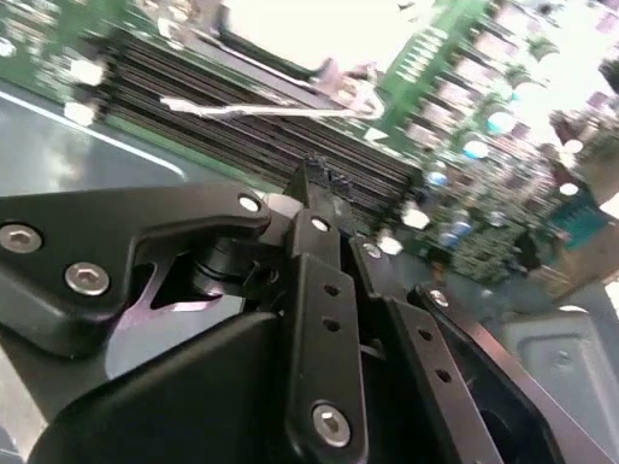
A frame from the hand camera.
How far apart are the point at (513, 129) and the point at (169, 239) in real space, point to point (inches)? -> 6.2
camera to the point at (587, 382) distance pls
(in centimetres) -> 18.2
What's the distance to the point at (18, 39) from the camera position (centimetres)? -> 18.4
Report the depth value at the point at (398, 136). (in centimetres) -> 20.4
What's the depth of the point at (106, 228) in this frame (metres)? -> 0.080
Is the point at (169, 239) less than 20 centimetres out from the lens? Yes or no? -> Yes
